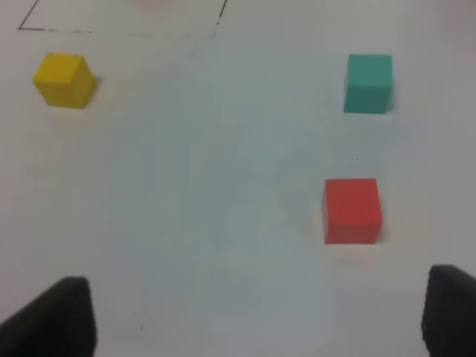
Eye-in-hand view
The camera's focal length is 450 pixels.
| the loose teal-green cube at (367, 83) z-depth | 42.5 centimeters. |
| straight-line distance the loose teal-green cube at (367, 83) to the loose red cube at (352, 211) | 13.9 centimeters. |
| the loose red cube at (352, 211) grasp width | 4.2 centimeters. |
